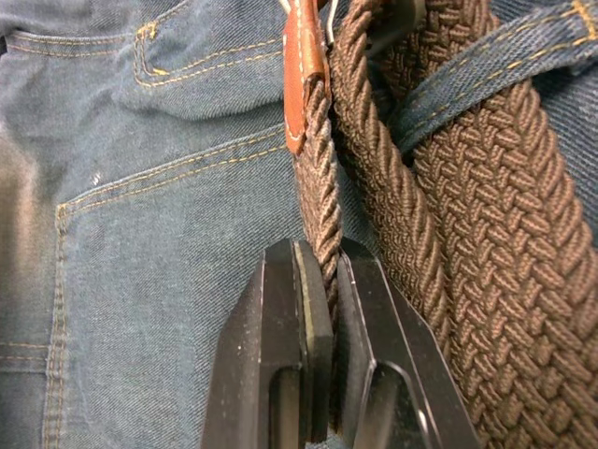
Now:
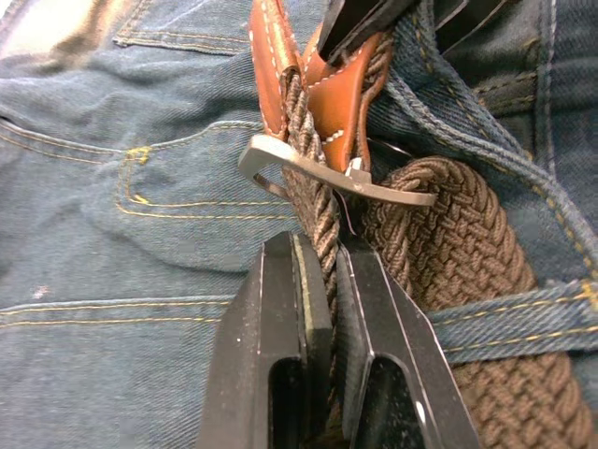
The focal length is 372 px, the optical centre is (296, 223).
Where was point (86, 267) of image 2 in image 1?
[127, 146]
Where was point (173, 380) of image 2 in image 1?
[220, 216]
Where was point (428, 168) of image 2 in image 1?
moved
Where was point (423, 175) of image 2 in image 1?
moved
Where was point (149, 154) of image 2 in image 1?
[156, 27]
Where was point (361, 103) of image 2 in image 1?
moved
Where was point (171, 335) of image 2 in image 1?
[211, 181]
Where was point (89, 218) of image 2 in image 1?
[120, 104]
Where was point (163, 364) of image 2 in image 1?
[209, 206]
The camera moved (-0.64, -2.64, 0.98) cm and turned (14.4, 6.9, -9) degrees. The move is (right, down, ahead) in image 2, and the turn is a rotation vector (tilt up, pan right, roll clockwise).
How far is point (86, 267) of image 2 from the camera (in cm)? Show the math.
In image 1: (127, 146)
Lens distortion: small
With the camera's turn undone = (127, 146) rotated by (-14.4, -6.9, 9) degrees = (83, 209)
Shift in y = 209 - 267 = -58 px
Pixels from centre = 209 - 223 = -14 px
Depth = (focal length * move down - pixels from centre * move ahead) / shift = (372 * (-2.64) - (-14) * 0.98) / (-58) = (-982.08 - (-13.72)) / (-58) = -968.36 / (-58) = 16.7 cm
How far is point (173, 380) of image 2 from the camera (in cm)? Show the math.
In image 1: (220, 216)
Lens distortion: small
With the camera's turn undone = (220, 216) rotated by (-14.4, -6.9, 9) degrees = (164, 296)
Shift in y = 296 - 380 = -84 px
Pixels from centre = 296 - 223 = 73 px
Depth = (focal length * move down - pixels from centre * move ahead) / shift = (372 * (-2.64) - 73 * 0.98) / (-84) = (-982.08 - 71.54) / (-84) = -1053.62 / (-84) = 12.5 cm
